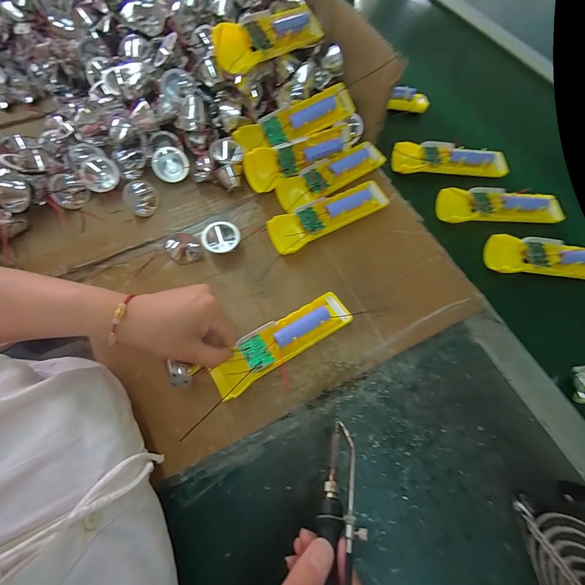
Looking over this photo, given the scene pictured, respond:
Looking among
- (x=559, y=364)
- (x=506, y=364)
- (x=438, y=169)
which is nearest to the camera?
(x=506, y=364)

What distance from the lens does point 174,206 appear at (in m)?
0.393

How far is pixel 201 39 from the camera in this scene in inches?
14.60

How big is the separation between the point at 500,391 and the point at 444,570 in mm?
171

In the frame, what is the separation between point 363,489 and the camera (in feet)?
0.926

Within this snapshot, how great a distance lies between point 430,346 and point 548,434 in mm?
130

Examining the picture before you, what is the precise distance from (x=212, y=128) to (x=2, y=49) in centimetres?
36.0

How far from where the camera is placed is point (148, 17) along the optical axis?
37.3cm

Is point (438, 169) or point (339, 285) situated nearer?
point (339, 285)

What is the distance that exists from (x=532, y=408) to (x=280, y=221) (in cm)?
33.9

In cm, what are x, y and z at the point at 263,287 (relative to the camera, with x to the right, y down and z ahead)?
(-3.5, -0.6, 35.8)

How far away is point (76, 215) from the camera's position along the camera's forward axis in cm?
37.3

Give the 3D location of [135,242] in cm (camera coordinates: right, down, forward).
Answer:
(-19.8, -6.4, 36.8)

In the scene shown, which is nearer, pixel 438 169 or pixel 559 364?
pixel 559 364

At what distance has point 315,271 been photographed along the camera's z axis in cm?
36.2

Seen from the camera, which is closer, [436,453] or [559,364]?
[436,453]

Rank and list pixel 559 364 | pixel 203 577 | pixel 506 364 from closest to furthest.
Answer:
pixel 203 577
pixel 506 364
pixel 559 364

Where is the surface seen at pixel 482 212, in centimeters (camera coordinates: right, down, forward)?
(24.2, -10.2, 37.0)

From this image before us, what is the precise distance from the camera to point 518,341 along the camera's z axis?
0.318 m

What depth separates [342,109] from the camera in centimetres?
37.5

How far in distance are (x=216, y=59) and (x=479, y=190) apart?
35.8cm

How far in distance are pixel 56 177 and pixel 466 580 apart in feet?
1.940

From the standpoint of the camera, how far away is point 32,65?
16.88 inches
